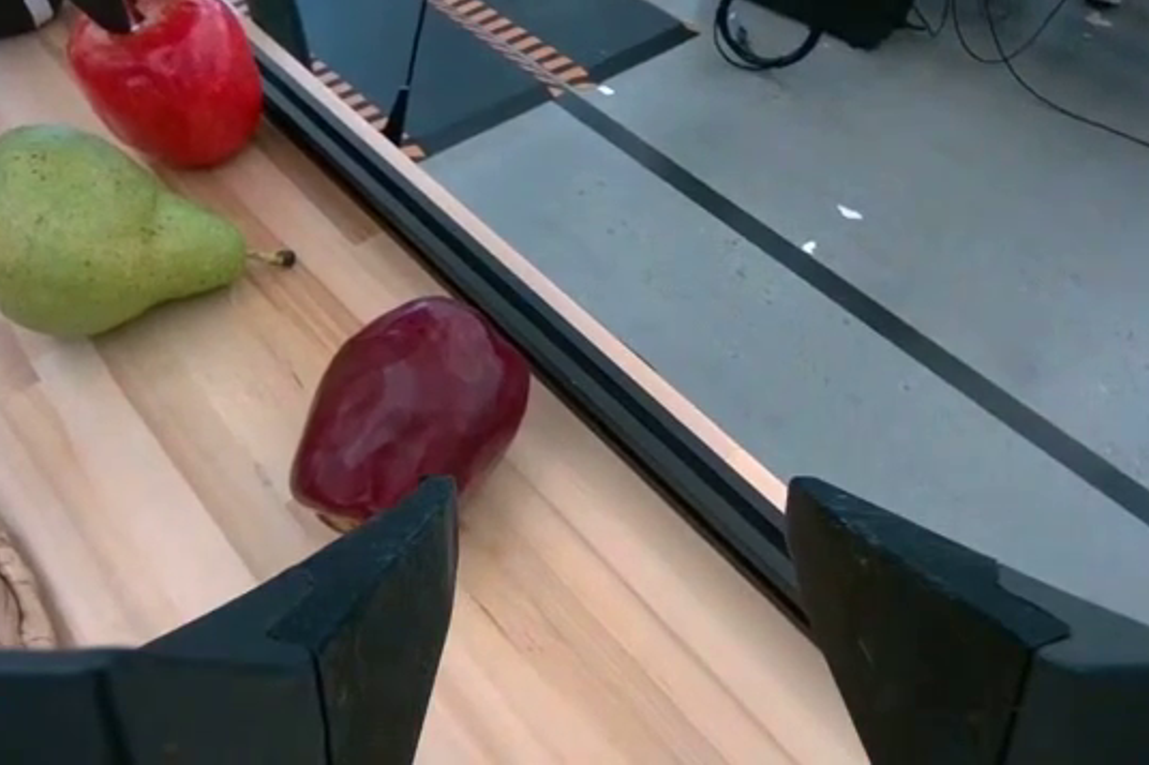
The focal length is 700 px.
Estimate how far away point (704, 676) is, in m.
0.229
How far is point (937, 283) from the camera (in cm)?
150.4
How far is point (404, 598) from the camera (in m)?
0.078
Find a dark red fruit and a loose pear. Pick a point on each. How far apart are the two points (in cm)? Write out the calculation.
Dark red fruit: at (408, 408), depth ≈ 21.5 cm
Loose pear: at (84, 236), depth ≈ 25.4 cm
Difference across the image ≈ 14.2 cm
Depth difference = 25.4 - 21.5 = 3.9 cm
Total distance = sqrt(difference across the image^2 + depth difference^2) = sqrt(14.2^2 + 3.9^2) = 14.7 cm
